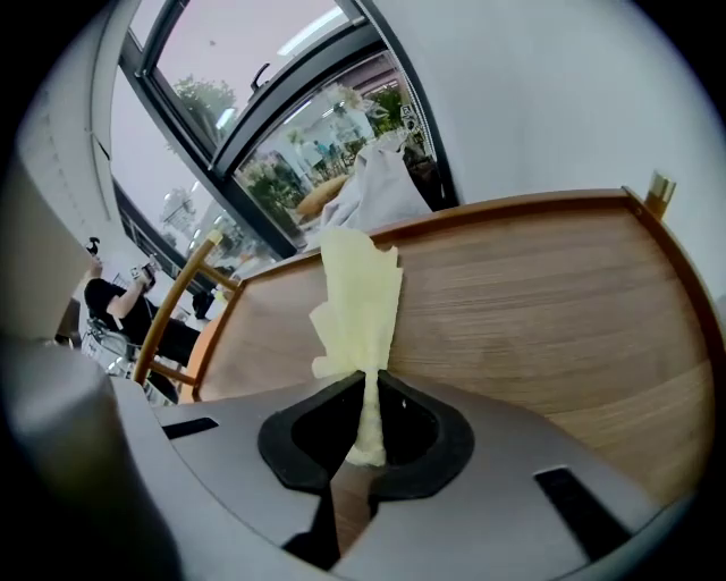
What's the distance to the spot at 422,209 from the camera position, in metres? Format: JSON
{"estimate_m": 0.301}
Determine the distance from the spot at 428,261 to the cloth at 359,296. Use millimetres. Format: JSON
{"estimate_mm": 64}
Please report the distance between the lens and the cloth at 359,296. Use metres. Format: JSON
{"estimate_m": 0.132}
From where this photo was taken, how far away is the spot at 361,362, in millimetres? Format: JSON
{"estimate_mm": 113}
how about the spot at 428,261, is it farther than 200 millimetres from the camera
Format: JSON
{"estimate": false}
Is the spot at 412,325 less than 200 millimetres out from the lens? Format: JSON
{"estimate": true}
